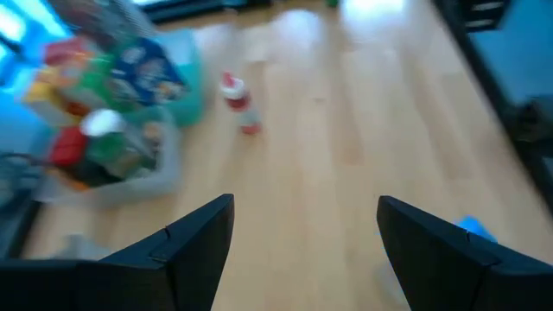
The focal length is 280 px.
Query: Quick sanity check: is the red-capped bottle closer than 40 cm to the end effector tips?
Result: Yes
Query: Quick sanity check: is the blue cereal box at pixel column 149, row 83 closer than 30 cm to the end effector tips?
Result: No
